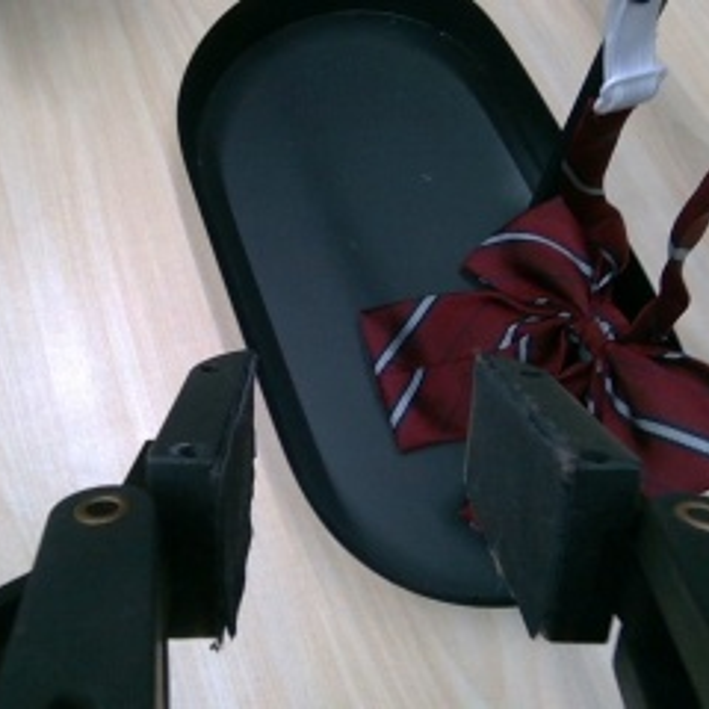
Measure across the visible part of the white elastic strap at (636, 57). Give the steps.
True size: about 1.3 cm
Opposite edges: (604, 54), (657, 60)
Size in the image = sqrt((657 - 604)^2 + (60 - 54)^2) = 53 px
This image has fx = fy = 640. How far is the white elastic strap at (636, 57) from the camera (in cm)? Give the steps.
Depth = focal length * true size / size in the image = 640 * 1.3 / 53 = 15.7 cm
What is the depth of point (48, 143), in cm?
33.4
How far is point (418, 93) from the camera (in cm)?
31.7
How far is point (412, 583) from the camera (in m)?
0.251
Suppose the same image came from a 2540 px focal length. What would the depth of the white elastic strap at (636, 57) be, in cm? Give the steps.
Depth = focal length * true size / size in the image = 2540 * 1.3 / 53 = 62.3 cm
